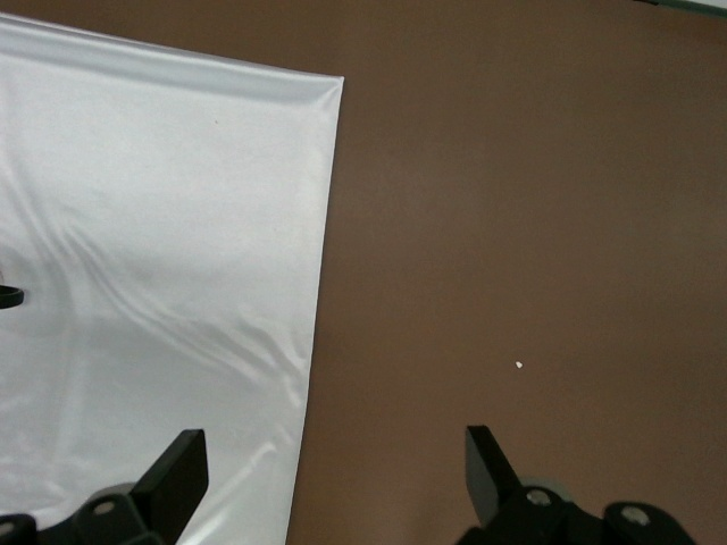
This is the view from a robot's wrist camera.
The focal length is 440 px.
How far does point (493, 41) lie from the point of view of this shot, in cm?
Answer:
57.9 cm
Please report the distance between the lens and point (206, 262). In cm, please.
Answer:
55.7 cm
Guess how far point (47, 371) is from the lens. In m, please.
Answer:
0.543 m
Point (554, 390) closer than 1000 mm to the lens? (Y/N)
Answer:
Y
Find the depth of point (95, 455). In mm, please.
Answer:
562 mm
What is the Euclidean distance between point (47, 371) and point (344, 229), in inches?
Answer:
16.3 in
